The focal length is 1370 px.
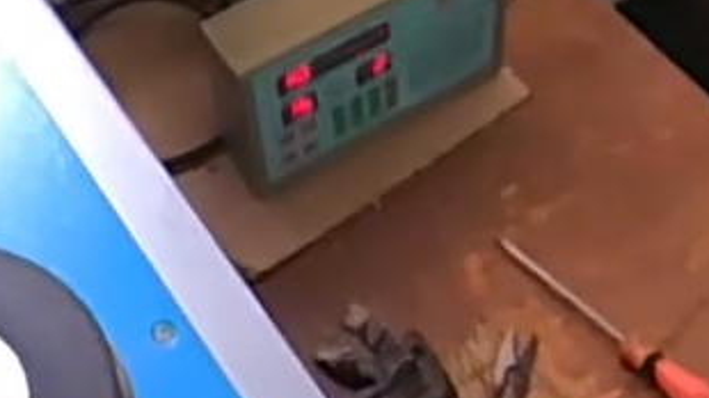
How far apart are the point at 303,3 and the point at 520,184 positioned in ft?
0.739

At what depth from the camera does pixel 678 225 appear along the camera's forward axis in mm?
1029

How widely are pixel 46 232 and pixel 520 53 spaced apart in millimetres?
475

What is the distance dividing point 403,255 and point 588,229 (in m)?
0.139

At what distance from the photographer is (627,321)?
98.3 centimetres

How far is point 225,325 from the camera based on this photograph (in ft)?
2.452

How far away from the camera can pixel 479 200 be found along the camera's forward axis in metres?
1.044

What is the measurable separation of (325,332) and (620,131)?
289 mm

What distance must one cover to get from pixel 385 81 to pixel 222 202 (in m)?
0.155

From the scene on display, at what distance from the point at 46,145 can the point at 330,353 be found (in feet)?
0.903

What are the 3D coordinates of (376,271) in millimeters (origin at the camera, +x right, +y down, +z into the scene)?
(16, 53, 1024)

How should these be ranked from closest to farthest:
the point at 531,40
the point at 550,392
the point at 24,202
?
the point at 24,202, the point at 550,392, the point at 531,40

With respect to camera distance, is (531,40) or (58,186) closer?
(58,186)

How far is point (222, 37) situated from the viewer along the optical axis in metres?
0.951

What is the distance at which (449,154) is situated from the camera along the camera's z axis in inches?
41.91

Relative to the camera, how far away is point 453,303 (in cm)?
100.7

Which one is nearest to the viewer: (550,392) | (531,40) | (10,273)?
(10,273)

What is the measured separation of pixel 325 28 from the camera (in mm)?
952

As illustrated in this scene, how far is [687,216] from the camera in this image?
1.033 metres

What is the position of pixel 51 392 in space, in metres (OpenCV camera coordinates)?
(-0.109, 0.070, 0.495)

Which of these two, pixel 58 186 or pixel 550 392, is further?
pixel 550 392

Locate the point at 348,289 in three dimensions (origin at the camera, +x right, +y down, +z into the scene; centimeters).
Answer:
(-0.4, 6.6, 101.5)

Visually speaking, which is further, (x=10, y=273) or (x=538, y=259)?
(x=538, y=259)
